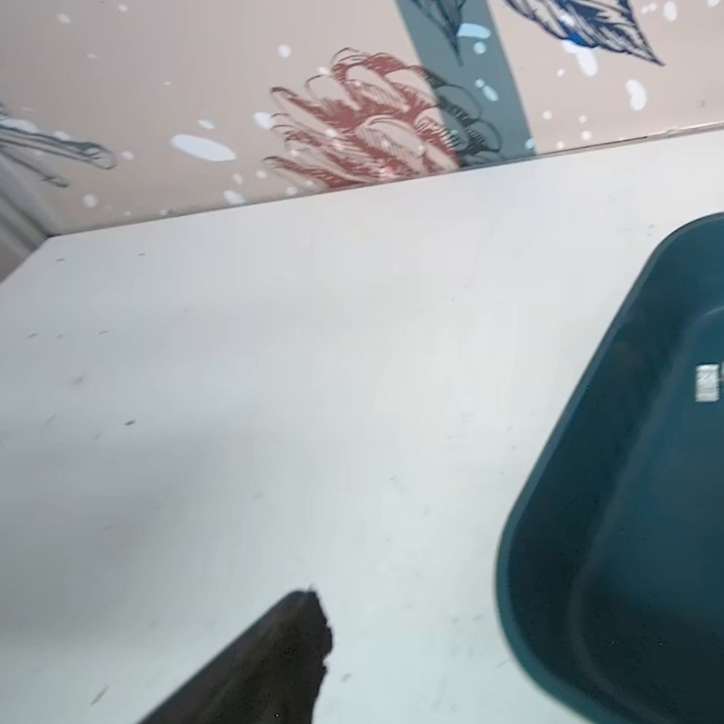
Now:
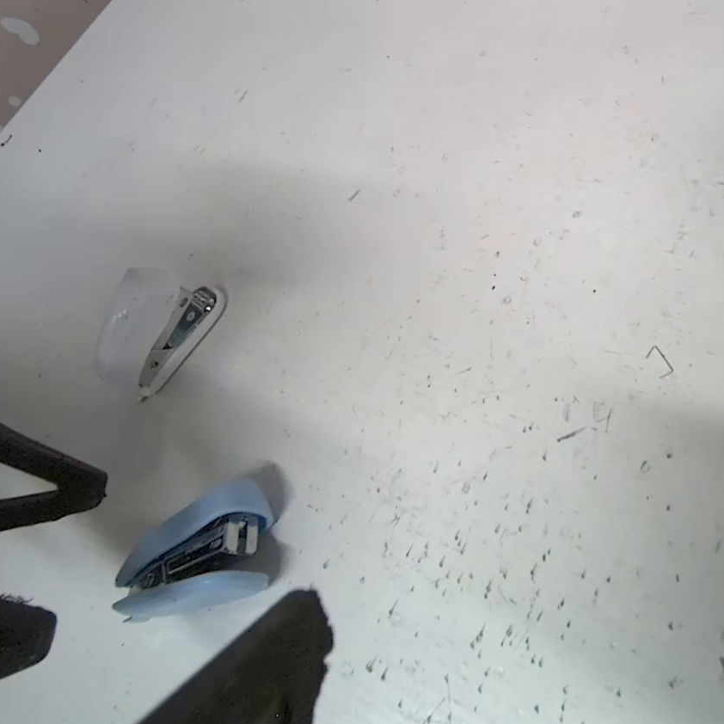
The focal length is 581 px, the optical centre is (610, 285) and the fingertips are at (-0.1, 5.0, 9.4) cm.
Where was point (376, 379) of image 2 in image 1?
out of view
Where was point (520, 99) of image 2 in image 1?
[295, 546]
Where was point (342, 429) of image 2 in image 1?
out of view
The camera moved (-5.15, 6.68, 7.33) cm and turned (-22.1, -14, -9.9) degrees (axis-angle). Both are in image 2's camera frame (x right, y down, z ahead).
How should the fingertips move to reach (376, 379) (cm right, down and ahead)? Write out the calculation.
In image 1: out of view, so can't triangulate
Depth ≈ 26.0 cm
Right of the camera ≈ -10.5 cm
Down from the camera ≈ 3.9 cm
Offset = (right, down, depth) - fingertips = (-10.5, 3.9, 26.0) - (-0.1, 5.0, 9.4) = (-10.4, -1.1, 16.6) cm
Between the fingers? no
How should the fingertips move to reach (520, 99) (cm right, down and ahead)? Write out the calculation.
In image 1: (295, 546)
Lens distortion: small, but non-square pixels can throw off triangulation
Depth ≈ 31.2 cm
Right of the camera ≈ -4.8 cm
Down from the camera ≈ -9.4 cm
Offset = (right, down, depth) - fingertips = (-4.8, -9.4, 31.2) - (-0.1, 5.0, 9.4) = (-4.7, -14.4, 21.8) cm
Between the fingers? no
